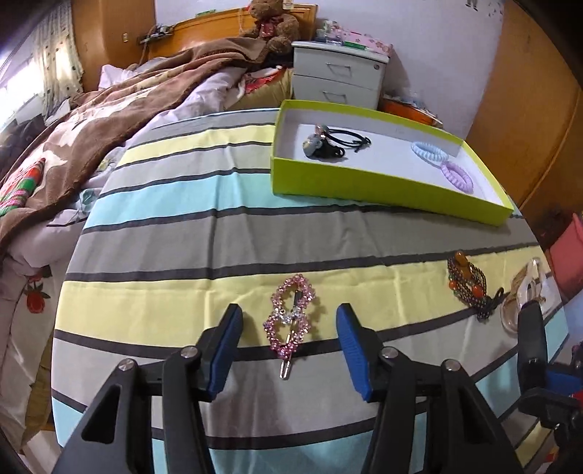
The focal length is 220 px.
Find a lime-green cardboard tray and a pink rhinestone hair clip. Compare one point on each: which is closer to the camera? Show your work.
Lime-green cardboard tray: at (292, 177), depth: about 16.3 cm
Pink rhinestone hair clip: at (294, 318), depth: about 12.3 cm
Comparison: 12.3 < 16.3
Closer to the camera: pink rhinestone hair clip
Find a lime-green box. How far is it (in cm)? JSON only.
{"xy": [401, 171], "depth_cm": 21.0}
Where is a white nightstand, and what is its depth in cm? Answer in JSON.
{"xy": [328, 73], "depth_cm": 71.1}
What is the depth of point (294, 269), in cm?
14.3
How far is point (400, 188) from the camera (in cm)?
16.0
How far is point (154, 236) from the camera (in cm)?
15.2
